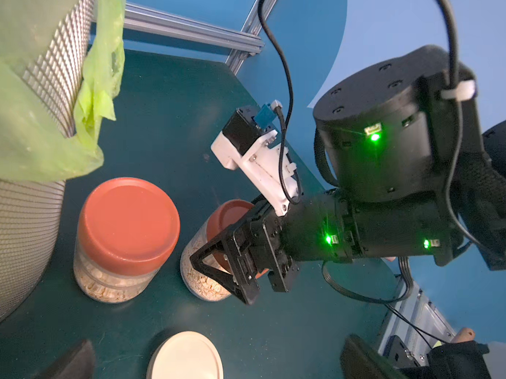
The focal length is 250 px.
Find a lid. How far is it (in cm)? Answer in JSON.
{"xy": [128, 223], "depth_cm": 19.7}
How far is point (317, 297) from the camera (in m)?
0.411
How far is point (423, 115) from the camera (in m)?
0.125
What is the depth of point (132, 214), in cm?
20.2
